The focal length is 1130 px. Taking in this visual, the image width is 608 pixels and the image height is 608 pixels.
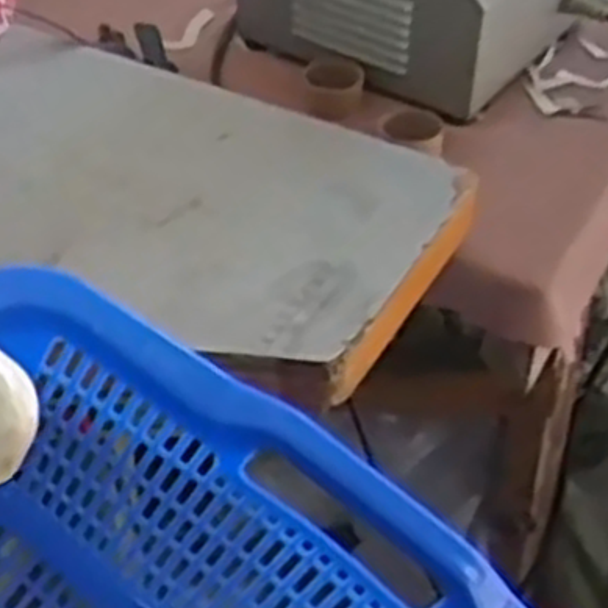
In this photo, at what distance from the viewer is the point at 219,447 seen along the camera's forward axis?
1.706 ft

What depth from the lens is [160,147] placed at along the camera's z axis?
0.688 meters

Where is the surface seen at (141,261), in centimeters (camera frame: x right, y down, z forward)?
(-8.7, -2.2, 60.0)

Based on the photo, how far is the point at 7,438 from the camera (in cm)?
19.1

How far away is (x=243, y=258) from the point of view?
0.612 metres

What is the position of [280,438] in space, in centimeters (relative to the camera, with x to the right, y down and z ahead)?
(-1.1, 5.8, 50.1)

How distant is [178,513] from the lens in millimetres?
574

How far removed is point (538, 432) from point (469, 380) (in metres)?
0.064

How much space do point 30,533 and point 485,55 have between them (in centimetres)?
42.3

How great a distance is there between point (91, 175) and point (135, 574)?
233 millimetres

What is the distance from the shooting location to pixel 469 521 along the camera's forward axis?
97.7cm

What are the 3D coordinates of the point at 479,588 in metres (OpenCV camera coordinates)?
(0.071, 0.117, 0.497)

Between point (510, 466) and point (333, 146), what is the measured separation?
1.117ft

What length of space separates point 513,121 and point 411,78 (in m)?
0.075

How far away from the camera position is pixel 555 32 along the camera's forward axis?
866mm

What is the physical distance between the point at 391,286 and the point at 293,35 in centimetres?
30.4

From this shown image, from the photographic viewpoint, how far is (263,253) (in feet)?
2.024

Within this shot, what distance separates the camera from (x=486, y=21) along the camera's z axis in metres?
0.750
